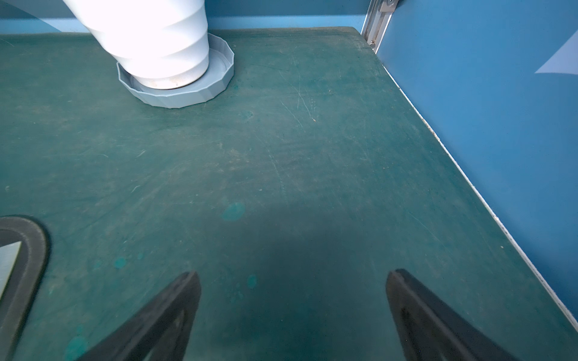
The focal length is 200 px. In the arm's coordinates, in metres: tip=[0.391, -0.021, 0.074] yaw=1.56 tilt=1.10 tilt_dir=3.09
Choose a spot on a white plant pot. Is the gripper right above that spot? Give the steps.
White plant pot: at (151, 33)
Going straight down, the gripper lands at: (287, 309)
Offset right in the image ≈ -0.128 m
Offset up in the image ≈ 0.185 m
Image right, in the arm's axes = (cos(yaw), sin(yaw)) = (cos(1.56), sin(1.56)) = (0.011, 1.000)
Image up, in the arm's axes = (-sin(yaw), cos(yaw)) = (-1.000, 0.011)
Move = offset right × image right + offset up × image up = -0.128 × (0.011, 1.000) + 0.185 × (-1.000, 0.011) = (-0.186, -0.126) m
New position = tip + move = (0.391, -0.021) + (-0.186, -0.126) = (0.205, -0.147) m
Distance to move = √((-0.186)² + (-0.126)²) = 0.225 m
Lined up (within 0.02 m)? 0.225 ≥ 0.02, so no
